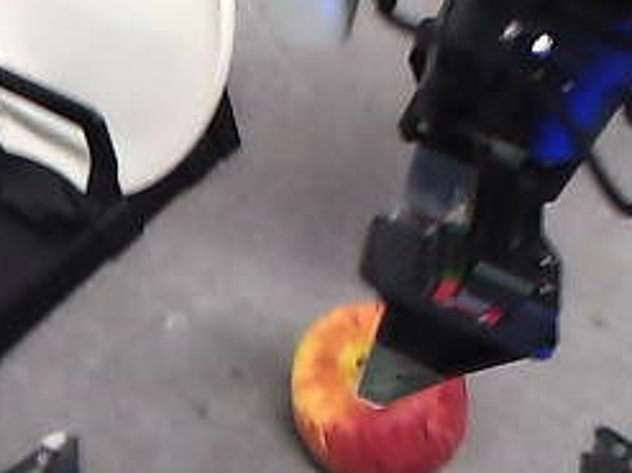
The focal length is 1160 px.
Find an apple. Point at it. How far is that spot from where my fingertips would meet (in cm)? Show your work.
Where the fingertips would meet: at (332, 471), depth ≈ 13.3 cm
Apple: at (369, 446), depth ≈ 43.8 cm
Ahead = object depth - fingertip depth = 43.8 - 13.3 = 30.5 cm
Right of the fingertips ≈ 1.4 cm
Down from the fingertips ≈ 5.2 cm
Total distance = √(ahead² + right² + down²) = √(30.5² + 1.4² + 5.2²) = 31.0 cm
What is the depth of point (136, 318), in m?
0.562
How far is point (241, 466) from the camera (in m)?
0.499
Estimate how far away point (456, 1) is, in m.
0.320
